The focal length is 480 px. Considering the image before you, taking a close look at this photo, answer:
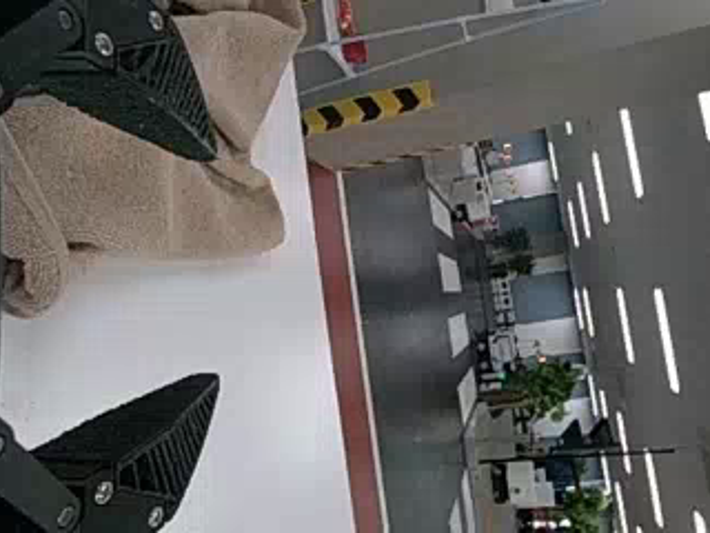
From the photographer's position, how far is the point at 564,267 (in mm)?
8040

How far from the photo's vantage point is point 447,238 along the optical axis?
7.524 metres

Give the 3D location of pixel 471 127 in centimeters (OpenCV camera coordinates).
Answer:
(64.0, -76.0, 258.3)

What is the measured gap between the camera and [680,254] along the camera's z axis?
456.7 centimetres

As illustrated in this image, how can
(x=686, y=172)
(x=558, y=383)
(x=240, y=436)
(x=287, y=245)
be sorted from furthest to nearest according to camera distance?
(x=558, y=383), (x=686, y=172), (x=287, y=245), (x=240, y=436)

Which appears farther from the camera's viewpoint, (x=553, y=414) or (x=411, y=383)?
(x=553, y=414)

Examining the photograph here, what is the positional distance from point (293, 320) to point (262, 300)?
0.212 ft

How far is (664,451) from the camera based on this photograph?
5.841 metres

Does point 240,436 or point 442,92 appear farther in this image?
point 442,92

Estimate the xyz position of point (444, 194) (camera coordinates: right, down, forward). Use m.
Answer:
(1.476, -1.177, 7.763)

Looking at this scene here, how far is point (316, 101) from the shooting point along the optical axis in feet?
7.635

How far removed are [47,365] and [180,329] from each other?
112 mm

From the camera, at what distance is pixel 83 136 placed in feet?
1.000

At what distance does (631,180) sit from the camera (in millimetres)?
5930

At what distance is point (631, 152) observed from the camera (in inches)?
220.17

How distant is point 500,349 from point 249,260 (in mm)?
8518

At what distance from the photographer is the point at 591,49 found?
191.3 centimetres

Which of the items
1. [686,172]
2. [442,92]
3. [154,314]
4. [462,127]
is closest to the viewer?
[154,314]

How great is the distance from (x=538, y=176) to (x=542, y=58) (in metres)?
6.694

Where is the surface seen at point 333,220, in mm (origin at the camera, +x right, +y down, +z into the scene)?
(-126, -289, 3091)

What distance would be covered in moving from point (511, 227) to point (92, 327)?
8.631m

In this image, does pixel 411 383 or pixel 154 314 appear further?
pixel 411 383

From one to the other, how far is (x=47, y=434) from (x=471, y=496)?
648.8 centimetres
